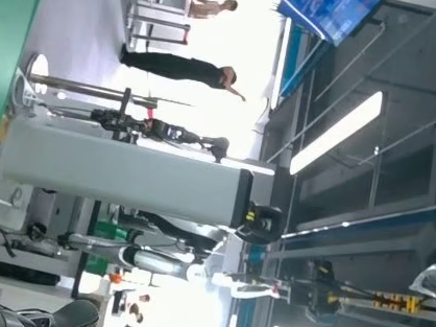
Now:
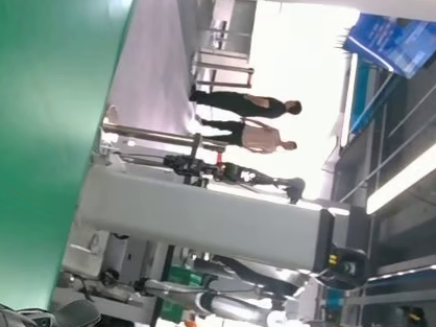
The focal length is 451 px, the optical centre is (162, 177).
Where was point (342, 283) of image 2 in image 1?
[258, 238]
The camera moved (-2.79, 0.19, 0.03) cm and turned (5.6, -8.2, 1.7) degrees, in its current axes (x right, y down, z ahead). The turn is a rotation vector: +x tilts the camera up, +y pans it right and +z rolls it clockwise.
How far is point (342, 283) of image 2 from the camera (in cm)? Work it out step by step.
Match in image 1: (258, 238)
Lens distortion: small
With the camera's turn undone = (258, 238) rotated by (-5.6, 8.2, -1.7) degrees = (333, 283)
Disparity in x = 333 - 342 = -9 px, too small to triangulate
Estimated depth ≈ 138.1 cm
